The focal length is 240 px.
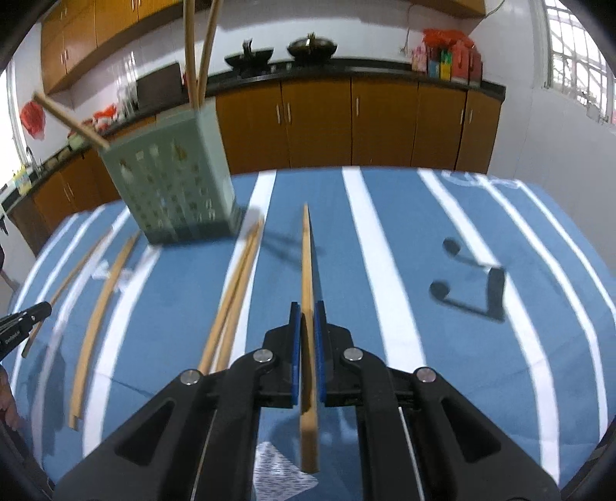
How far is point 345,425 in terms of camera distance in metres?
0.120

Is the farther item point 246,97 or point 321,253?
point 246,97

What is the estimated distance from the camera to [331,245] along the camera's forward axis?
0.781ft

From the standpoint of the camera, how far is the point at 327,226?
0.857 feet

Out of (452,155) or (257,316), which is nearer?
(257,316)

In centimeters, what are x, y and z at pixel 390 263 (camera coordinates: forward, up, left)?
(21.5, -1.1, -7.9)

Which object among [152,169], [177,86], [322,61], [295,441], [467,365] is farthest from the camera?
[177,86]

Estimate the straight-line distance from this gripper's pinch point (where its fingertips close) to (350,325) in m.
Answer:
0.058

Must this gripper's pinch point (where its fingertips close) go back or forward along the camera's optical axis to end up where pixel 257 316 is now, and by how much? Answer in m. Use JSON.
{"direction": "forward", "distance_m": 0.056}

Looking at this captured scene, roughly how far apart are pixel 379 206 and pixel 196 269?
0.226m

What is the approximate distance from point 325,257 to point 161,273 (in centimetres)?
18.0

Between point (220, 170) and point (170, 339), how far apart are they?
16.9 cm

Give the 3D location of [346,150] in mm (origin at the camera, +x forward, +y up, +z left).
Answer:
(1329, 608, -241)

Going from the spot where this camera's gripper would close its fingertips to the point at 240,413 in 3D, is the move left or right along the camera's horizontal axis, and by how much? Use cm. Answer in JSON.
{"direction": "left", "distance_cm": 1.8}

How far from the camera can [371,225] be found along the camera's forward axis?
0.258 meters

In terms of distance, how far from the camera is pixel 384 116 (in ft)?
3.849

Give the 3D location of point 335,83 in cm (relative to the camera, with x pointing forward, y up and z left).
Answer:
(103.7, 90.2, -15.4)

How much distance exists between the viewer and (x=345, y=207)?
0.283 m

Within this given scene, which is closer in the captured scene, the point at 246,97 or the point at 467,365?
the point at 467,365

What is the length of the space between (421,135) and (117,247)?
1589 mm

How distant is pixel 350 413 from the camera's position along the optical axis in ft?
0.411

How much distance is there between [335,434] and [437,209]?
278 millimetres

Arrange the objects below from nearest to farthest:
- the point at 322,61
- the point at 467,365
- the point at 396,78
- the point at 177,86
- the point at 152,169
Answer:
the point at 467,365 → the point at 152,169 → the point at 396,78 → the point at 322,61 → the point at 177,86

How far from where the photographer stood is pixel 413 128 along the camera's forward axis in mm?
1218

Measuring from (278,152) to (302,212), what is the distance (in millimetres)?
1168

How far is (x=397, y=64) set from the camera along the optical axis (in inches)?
51.85

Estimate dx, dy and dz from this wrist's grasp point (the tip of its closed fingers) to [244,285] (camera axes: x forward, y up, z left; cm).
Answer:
(7.6, 0.6, 5.7)
